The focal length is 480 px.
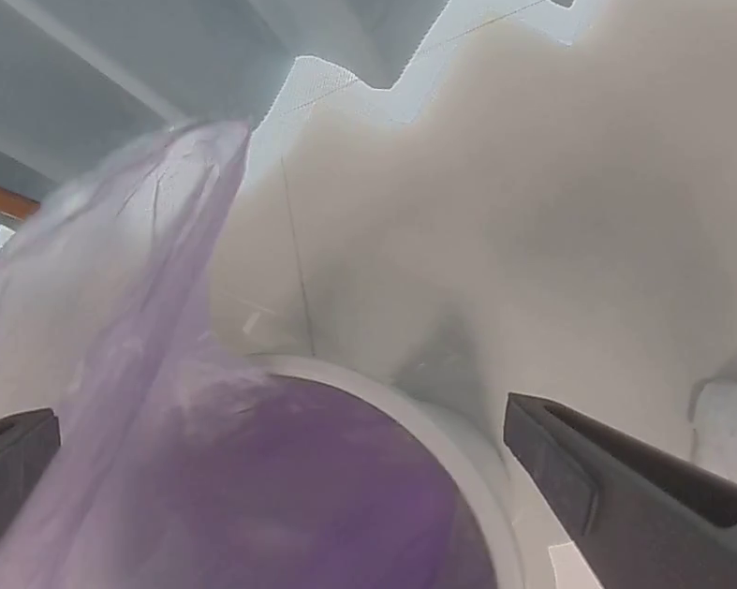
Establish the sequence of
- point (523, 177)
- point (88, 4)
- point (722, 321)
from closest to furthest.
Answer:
point (88, 4), point (722, 321), point (523, 177)

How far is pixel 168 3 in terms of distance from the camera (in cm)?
35.3

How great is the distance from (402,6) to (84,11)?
297 mm

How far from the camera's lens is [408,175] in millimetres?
500

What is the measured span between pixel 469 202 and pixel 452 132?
81mm

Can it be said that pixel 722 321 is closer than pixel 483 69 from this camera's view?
Yes

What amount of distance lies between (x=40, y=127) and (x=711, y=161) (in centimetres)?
67.2

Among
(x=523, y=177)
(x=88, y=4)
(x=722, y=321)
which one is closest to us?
(x=88, y=4)

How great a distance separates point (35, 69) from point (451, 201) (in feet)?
1.473

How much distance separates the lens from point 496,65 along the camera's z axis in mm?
488

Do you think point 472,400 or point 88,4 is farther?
point 472,400

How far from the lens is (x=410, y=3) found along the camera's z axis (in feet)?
1.406

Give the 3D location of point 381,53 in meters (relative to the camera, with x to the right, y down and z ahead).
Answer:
(0.019, -0.232, 0.439)

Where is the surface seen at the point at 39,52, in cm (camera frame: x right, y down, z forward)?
(-32.7, -23.0, 37.3)

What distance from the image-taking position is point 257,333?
0.524 m

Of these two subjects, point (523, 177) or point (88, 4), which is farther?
point (523, 177)

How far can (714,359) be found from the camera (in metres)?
0.374

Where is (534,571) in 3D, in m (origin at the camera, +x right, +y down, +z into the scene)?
(0.140, 0.232, 0.389)

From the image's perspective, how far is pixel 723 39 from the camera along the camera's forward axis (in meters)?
0.401

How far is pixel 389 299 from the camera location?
483 mm

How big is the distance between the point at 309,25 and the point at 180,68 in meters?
0.138

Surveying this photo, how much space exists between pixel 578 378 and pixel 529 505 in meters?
0.113

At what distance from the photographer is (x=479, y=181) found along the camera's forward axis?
0.472m
